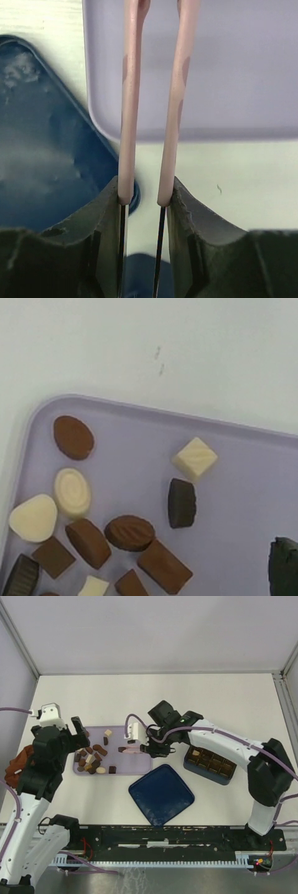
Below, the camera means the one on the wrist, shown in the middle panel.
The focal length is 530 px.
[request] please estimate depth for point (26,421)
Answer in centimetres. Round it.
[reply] 40 centimetres from the camera.
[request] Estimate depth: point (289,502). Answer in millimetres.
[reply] The camera is 415 millimetres from point (289,502).
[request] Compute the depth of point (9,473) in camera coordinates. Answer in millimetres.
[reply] 383 millimetres or so.
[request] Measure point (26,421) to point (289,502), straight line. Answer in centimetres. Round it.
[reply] It comes to 21 centimetres.
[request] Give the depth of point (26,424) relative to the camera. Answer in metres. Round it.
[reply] Somewhere near 0.40 metres.
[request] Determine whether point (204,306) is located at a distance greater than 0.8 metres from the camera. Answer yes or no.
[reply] No.
